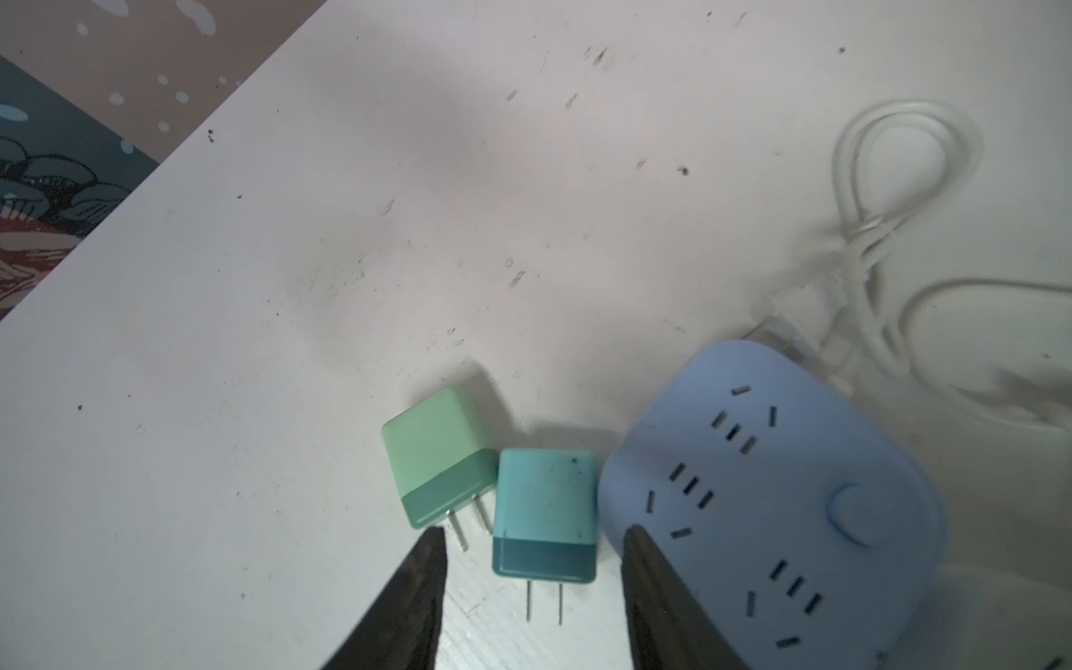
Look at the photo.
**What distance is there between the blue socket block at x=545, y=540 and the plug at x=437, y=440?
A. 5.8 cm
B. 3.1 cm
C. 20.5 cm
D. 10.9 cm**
A

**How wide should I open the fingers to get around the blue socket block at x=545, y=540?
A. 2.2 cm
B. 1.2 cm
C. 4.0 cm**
C

